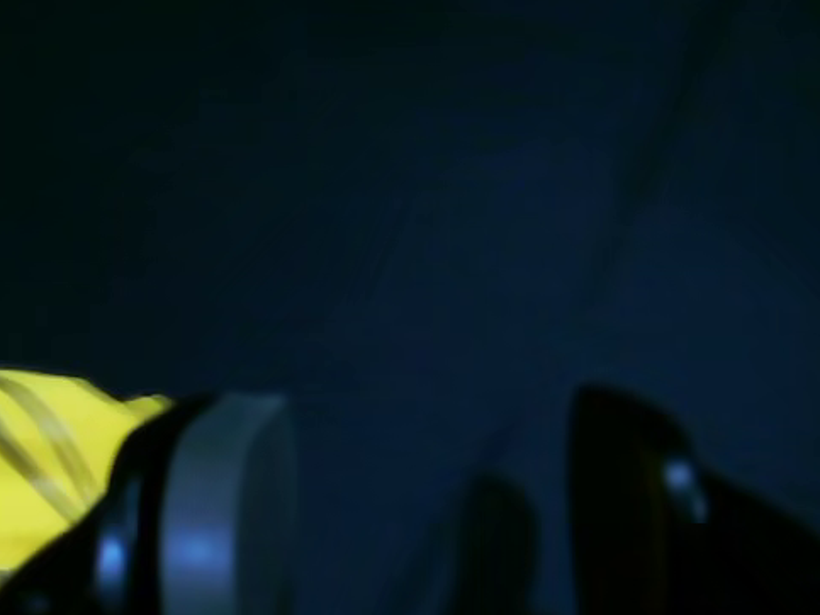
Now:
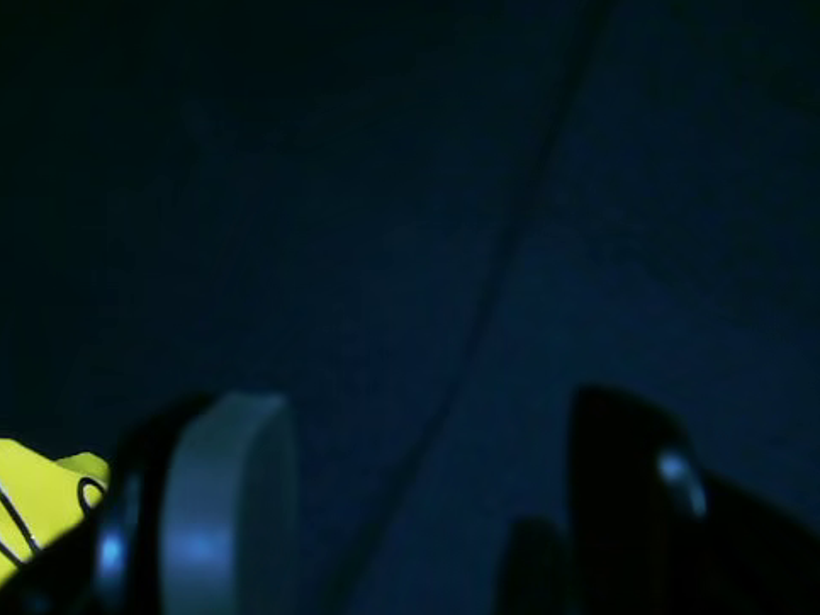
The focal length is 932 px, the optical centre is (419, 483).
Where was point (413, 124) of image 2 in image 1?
[557, 48]
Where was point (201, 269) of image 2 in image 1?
[304, 197]
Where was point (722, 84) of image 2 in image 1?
out of view
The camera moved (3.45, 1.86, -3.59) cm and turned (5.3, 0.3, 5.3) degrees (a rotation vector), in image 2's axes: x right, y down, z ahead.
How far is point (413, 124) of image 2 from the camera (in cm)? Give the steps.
Match in image 1: (557, 48)
Lens distortion: small
With the camera's turn undone = (557, 48) rotated by (-5.3, -0.3, -5.3) degrees = (512, 139)
Parallax in x = 512 − 413 = 99 px
Pixels from centre = 512 − 419 = 93 px
Depth = (focal length × move right − pixels from centre × move ahead) ÷ parallax = (932 × 3.45 − 93 × (-3.59)) ÷ 99 = (3215.4 − (-333.87)) ÷ 99 = 3549.27 ÷ 99 = 35.9 cm
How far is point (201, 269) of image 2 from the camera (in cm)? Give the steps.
Match in image 1: (304, 197)
Lens distortion: small
With the camera's turn undone = (304, 197) rotated by (-5.3, -0.3, -5.3) degrees = (280, 300)
Parallax in x = 280 − 201 = 79 px
Pixels from centre = 280 − 419 = -139 px
Depth = (focal length × move right − pixels from centre × move ahead) ÷ parallax = (932 × 3.45 − (-139) × (-3.59)) ÷ 79 = (3215.4 − 499.01) ÷ 79 = 2716.39 ÷ 79 = 34.4 cm
